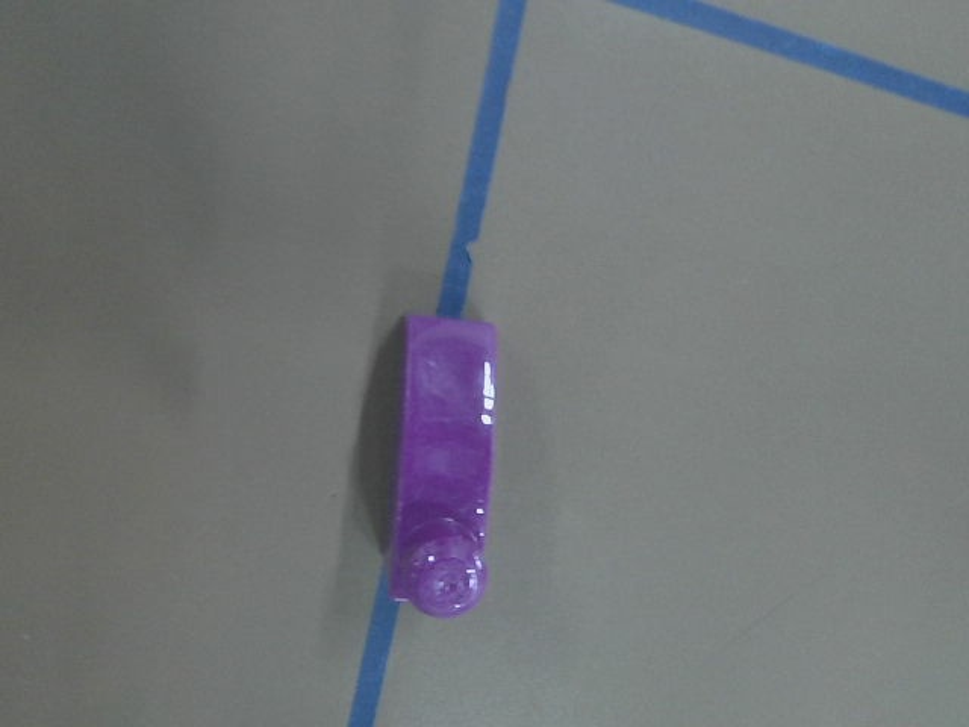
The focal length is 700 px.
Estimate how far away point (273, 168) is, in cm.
24.3
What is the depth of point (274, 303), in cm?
24.8
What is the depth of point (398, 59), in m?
0.25
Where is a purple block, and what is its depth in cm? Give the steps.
Location: (439, 574)
Edge pixels: (436, 615), (450, 318)
Apparent span = √((450 − 436)² + (615 − 318)²) = 297 px
True span ≈ 9.5 cm
Distance = focal length × true span / apparent span = 700 × 9.5 / 297 = 22.4 cm
